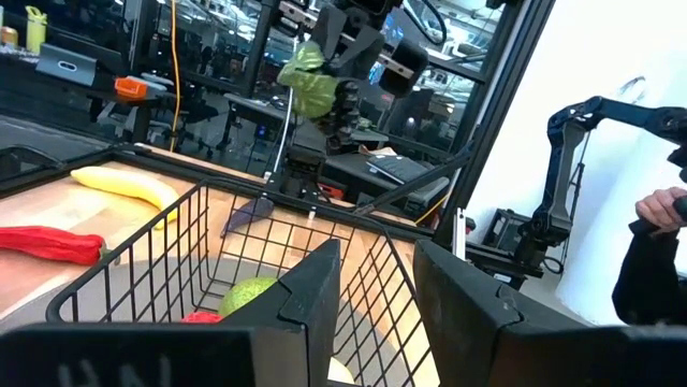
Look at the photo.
Between pixel (x=130, y=241) and pixel (x=113, y=371), the one lying at greater depth is pixel (x=130, y=241).
Between pixel (x=4, y=259) and pixel (x=232, y=192), the one lying at greater depth is pixel (x=232, y=192).
Between pixel (x=188, y=184) and pixel (x=141, y=218), the one lying at greater depth is pixel (x=188, y=184).
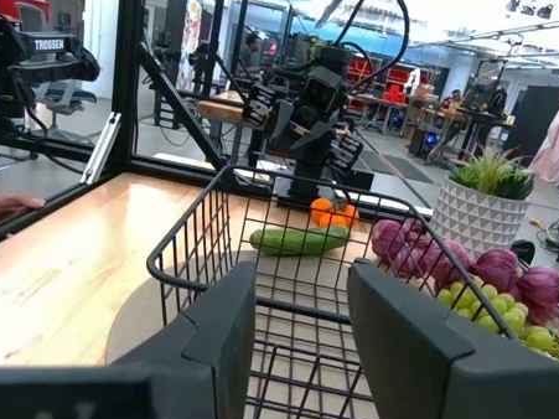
Between pixel (x=486, y=31) and pixel (x=140, y=267), the one lying at greater depth is pixel (x=486, y=31).
Between pixel (x=91, y=311) and pixel (x=496, y=67), the one lying at greater depth is pixel (x=496, y=67).
Between pixel (x=141, y=324) and pixel (x=480, y=224), the one lying at greater depth is pixel (x=480, y=224).
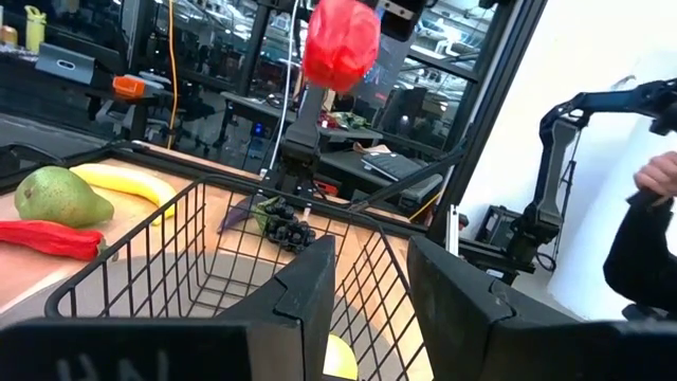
Between pixel (x=251, y=229) and pixel (x=92, y=304), the one lying at greater depth is pixel (x=251, y=229).
Between pixel (x=418, y=279) and pixel (x=258, y=282), the one lying at greater depth is pixel (x=258, y=282).
Between pixel (x=221, y=276) and pixel (x=329, y=261), the one lying at greater depth is pixel (x=221, y=276).
